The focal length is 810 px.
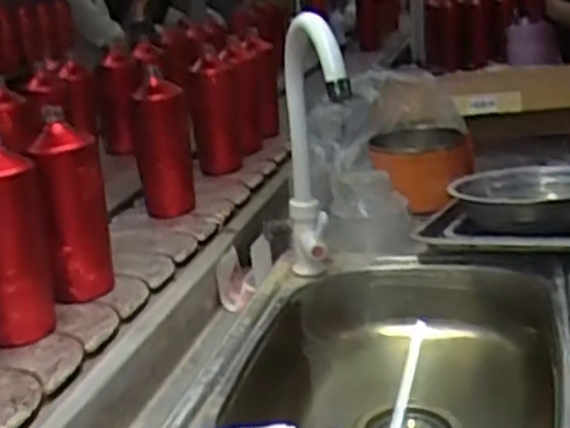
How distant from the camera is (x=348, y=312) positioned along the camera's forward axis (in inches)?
40.88

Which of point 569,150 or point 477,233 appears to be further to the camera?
point 569,150

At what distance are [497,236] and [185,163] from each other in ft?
1.508

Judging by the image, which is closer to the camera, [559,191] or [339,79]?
[339,79]

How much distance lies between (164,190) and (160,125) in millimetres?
108

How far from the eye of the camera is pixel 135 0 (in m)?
2.554

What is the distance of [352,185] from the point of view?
1026mm

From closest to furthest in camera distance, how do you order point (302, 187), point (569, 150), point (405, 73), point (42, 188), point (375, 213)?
point (42, 188) → point (302, 187) → point (375, 213) → point (405, 73) → point (569, 150)

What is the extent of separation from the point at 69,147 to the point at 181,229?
0.917 ft

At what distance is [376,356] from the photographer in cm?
89.5

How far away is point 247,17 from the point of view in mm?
2118

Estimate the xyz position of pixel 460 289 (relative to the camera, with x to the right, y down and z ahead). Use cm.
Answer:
(21.3, 9.2, 99.0)

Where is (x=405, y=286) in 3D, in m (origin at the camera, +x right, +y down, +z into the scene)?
(0.149, 0.090, 1.003)

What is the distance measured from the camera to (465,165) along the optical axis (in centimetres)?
135.5

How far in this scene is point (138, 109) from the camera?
3.586 ft

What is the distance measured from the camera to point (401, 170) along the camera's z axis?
45.58 inches

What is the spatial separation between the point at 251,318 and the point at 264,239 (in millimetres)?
169

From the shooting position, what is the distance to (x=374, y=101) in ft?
3.980

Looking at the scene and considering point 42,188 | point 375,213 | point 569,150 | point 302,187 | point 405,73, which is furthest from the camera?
point 569,150

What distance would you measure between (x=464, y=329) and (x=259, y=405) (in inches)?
10.55

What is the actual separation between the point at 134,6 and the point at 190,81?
1382 mm

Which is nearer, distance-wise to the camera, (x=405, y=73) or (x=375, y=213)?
(x=375, y=213)

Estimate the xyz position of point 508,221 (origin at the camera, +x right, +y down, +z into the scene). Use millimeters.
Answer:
(264, 9, 963)
